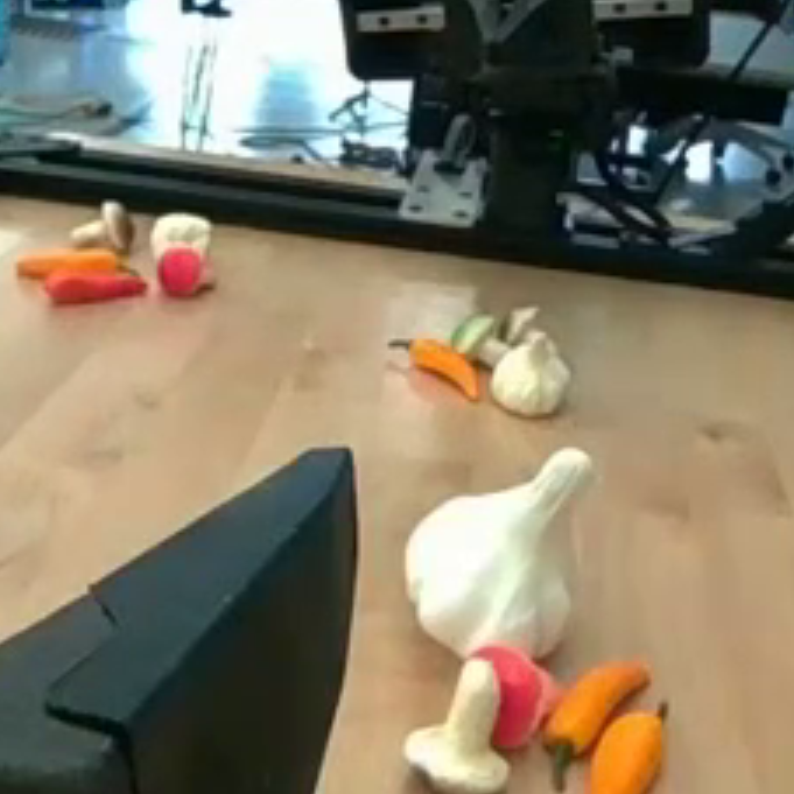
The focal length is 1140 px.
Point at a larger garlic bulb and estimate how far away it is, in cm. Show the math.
Pixel: (487, 543)
Edges: (412, 535), (567, 560)
Span in the image = sqrt((567 - 412)**2 + (560 - 535)**2) = 157 px
Physical span ~ 5.1 cm
Depth = focal length * physical span / span in the image = 1140 * 5.1 / 157 = 37.0 cm
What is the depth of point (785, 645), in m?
0.40
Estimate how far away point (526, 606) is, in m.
0.35
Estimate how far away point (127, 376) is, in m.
0.53
